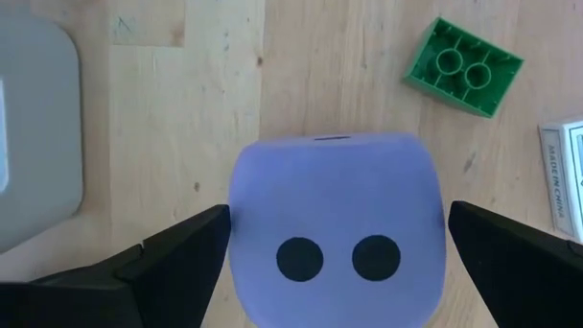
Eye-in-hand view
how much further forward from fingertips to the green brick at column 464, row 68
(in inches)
2.7 inches

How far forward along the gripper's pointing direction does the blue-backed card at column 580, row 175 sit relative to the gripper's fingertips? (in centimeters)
5.2 centimeters

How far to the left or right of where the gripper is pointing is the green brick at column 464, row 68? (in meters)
Right by 0.069 meters

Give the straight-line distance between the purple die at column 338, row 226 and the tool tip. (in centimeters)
0.5 centimeters

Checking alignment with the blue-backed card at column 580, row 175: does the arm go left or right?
Right

